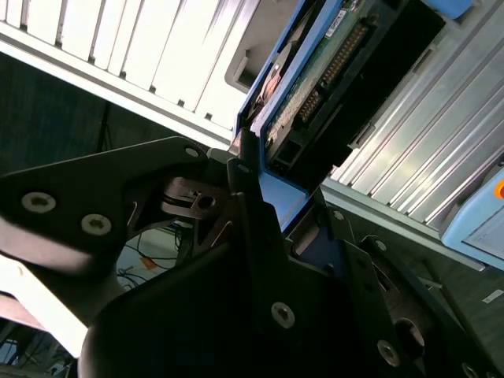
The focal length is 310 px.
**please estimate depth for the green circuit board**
About 11.5 cm.

